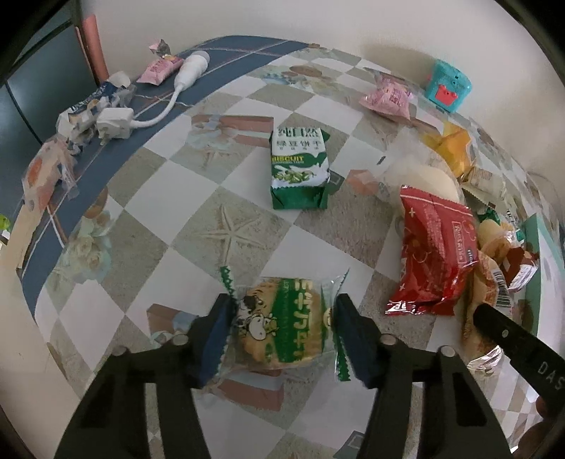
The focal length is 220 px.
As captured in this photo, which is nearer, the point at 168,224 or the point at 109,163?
the point at 168,224

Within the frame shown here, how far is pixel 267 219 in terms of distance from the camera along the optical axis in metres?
0.15

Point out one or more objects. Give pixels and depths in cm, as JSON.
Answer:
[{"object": "green biscuit pack", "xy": [297, 170], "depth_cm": 14.0}]

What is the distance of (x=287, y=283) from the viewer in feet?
0.37

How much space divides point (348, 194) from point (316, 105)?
13.4cm

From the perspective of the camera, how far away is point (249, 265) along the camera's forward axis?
13.9 cm

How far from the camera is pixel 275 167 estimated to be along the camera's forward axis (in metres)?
0.14

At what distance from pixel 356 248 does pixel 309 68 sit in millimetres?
313

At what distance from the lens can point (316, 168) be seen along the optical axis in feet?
0.46

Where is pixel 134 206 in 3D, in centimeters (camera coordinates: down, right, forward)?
(-3.1, -12.6, 15.3)

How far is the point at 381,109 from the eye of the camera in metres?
0.20

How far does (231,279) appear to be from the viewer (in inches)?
5.25

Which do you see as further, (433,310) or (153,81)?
(153,81)

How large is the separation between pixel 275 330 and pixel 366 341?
46 mm

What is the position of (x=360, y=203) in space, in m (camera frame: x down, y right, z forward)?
(-0.032, 0.062, 0.163)

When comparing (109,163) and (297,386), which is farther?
(109,163)

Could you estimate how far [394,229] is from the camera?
0.16 meters

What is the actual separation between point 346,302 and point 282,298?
0.108 feet
